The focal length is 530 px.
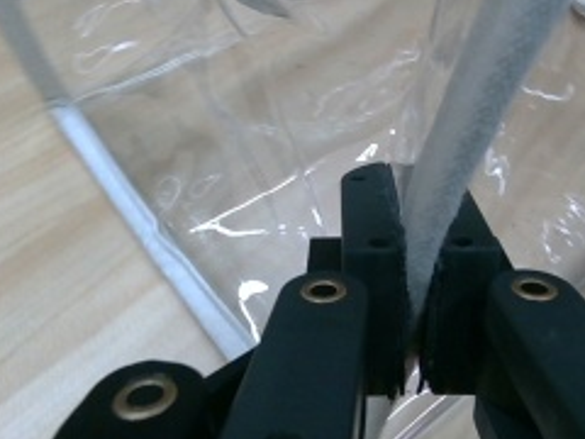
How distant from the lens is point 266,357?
66mm

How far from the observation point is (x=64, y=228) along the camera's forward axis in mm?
224

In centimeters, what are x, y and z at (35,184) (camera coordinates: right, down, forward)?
(-10.6, -1.5, 23.8)

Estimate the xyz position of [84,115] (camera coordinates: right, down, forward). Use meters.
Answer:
(-0.097, -0.049, 0.265)

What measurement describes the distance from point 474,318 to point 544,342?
0.064 feet

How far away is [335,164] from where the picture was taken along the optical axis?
24.1 centimetres

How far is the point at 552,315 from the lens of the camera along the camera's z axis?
6.8cm

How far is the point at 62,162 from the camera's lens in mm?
245

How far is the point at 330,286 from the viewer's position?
0.261 ft

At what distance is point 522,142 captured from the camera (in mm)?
244

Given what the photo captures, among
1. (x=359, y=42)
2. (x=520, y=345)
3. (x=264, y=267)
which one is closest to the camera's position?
(x=520, y=345)

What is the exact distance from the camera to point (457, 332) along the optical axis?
0.083 m

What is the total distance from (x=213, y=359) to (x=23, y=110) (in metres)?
0.157

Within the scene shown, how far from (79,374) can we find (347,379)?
15.3 cm

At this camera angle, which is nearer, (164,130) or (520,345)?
(520,345)

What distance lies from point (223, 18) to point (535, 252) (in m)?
0.208

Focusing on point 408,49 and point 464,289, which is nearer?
point 464,289

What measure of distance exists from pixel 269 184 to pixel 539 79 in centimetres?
15.7

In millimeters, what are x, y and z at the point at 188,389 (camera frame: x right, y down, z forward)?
(-12, 20, 64)

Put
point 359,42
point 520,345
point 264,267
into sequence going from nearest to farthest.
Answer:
point 520,345 < point 264,267 < point 359,42

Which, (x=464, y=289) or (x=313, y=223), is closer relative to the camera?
(x=464, y=289)

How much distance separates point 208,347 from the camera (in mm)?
194

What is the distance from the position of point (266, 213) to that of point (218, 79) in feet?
0.283
